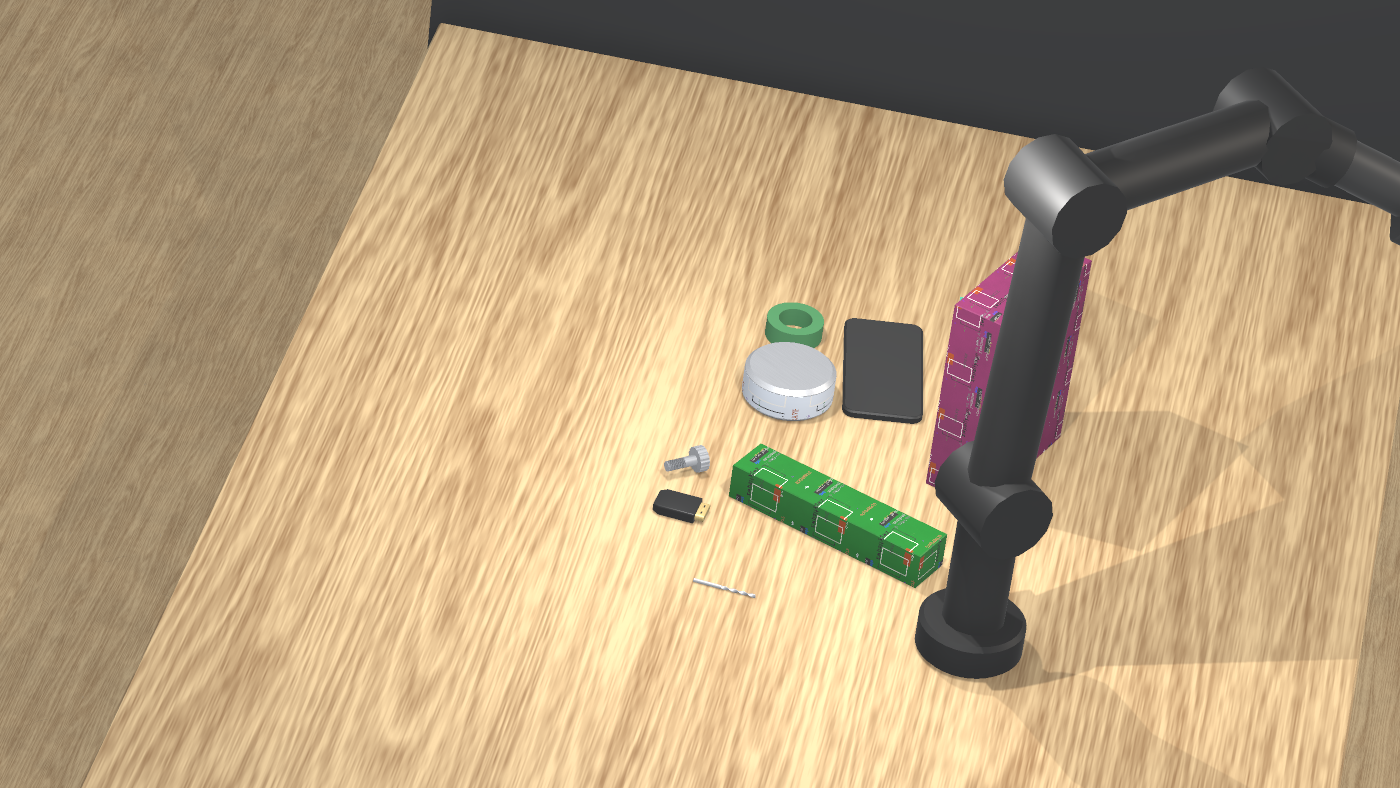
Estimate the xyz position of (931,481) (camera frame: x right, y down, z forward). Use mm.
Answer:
(210, 80, 4787)

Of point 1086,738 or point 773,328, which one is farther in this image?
point 773,328

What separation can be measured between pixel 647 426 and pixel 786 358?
5.96 inches

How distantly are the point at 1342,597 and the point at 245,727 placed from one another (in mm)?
1010

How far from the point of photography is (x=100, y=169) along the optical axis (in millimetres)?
6416

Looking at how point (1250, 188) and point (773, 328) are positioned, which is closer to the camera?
point (773, 328)

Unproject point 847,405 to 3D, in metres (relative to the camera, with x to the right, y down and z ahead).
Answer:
(0.136, 0.011, 4.865)

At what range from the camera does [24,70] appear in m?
6.579

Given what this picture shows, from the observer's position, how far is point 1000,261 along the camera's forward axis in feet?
16.746

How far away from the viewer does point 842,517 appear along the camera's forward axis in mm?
4675

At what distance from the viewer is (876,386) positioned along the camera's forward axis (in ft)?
16.060

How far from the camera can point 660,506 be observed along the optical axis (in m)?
4.704

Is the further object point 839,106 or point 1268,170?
point 839,106

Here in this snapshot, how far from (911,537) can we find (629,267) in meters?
0.510

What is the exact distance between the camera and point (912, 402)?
4880 millimetres

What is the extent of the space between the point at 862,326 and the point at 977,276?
0.163m

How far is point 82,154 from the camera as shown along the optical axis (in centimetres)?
643.8
